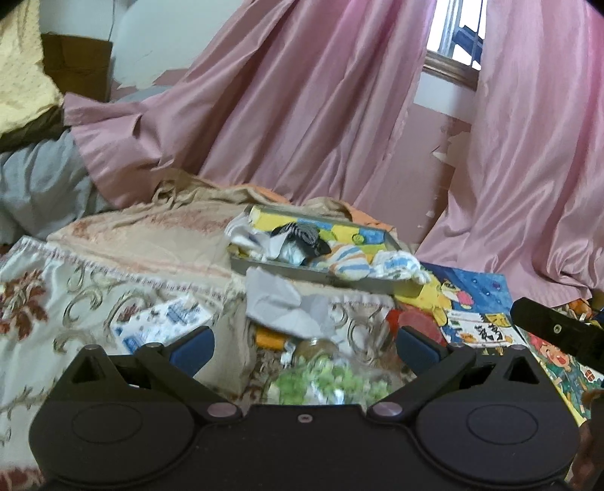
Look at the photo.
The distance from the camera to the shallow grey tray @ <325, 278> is forty-eight centimetres.
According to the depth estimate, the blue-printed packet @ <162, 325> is twenty-eight centimetres from the camera.
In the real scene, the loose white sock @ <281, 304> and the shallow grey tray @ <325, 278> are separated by seventeen centimetres, point to point.
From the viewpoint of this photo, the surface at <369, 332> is forty centimetres away.
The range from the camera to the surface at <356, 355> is thirty-seven centimetres.
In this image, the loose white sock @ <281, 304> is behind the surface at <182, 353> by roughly twenty-two centimetres.
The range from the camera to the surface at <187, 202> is sixty-five centimetres.
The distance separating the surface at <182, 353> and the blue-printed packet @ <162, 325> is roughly twenty-two centimetres.
